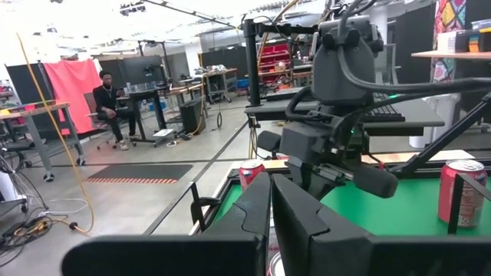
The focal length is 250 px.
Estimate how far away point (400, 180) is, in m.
0.661
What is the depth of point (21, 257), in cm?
196.2
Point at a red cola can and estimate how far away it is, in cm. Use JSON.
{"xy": [248, 172], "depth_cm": 59.8}
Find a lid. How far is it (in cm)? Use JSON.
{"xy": [461, 165], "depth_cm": 46.3}
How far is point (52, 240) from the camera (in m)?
2.129
